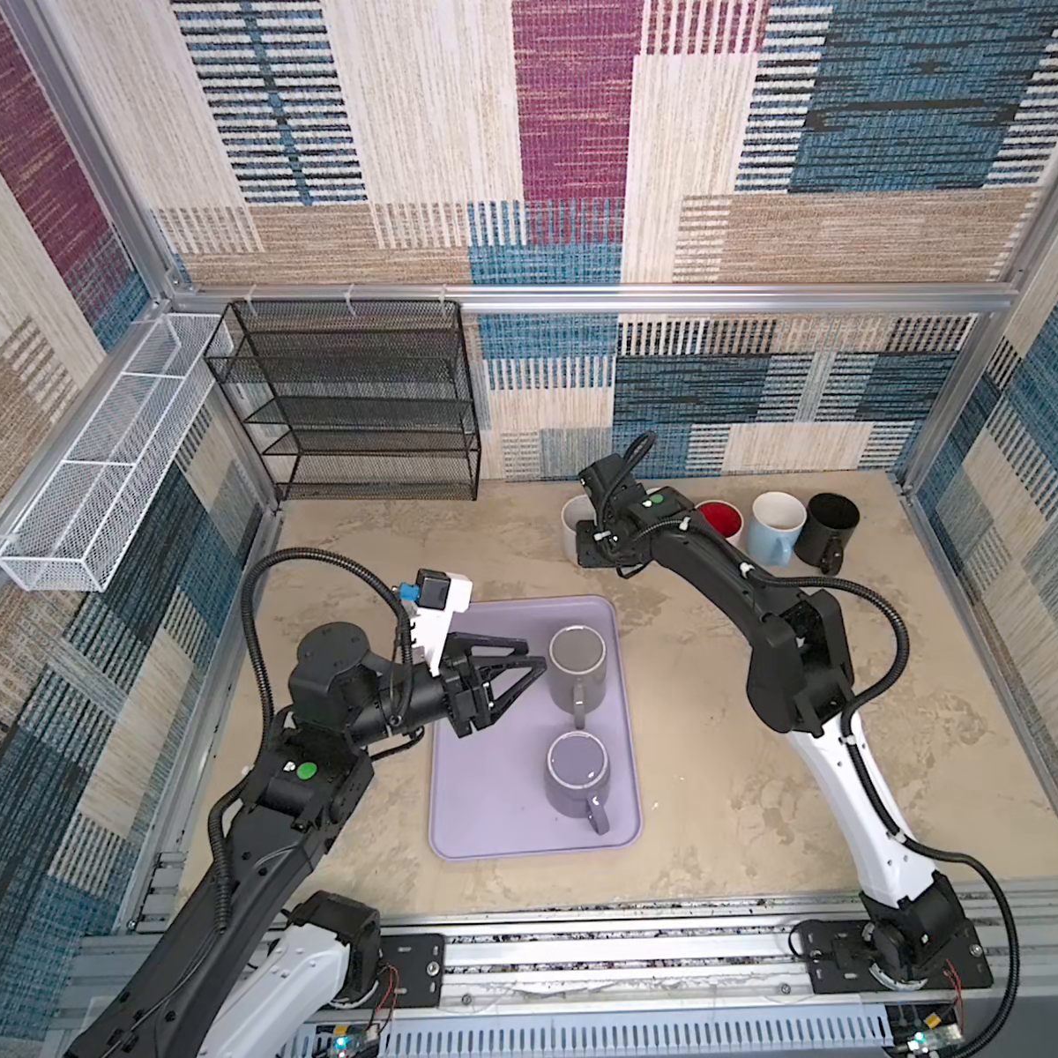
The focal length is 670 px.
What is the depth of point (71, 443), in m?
0.738
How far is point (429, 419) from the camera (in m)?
1.159
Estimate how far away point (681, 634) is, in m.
1.034
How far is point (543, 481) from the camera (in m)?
1.264
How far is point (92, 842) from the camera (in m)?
0.798
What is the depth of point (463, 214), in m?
0.886
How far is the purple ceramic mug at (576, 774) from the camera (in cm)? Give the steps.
Real size ≈ 10.5 cm
Edge pixels: (576, 729), (576, 819)
Size in the image = 819 - 729 = 90 px
Distance = focal length × real size / size in the image = 670 × 10.5 / 90 = 78.2 cm
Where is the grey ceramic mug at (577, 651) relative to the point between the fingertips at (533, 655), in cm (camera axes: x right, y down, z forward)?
4.7, 2.8, 20.7
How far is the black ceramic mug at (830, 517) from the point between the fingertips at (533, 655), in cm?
60.1
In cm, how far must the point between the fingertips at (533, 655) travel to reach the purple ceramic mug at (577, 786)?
21.7
